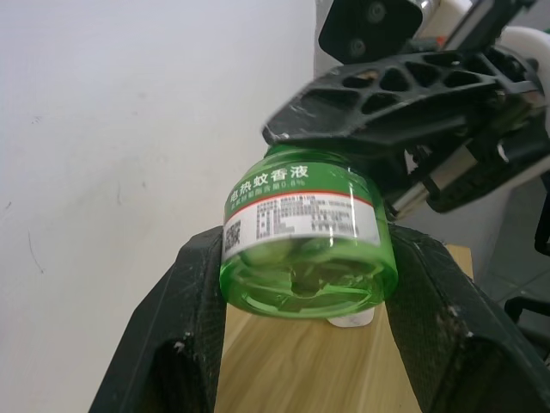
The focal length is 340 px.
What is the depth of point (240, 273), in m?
0.07
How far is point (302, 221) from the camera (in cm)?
6.8
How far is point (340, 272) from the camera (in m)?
0.07
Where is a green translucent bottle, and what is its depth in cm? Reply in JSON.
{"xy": [308, 253], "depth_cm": 6.7}
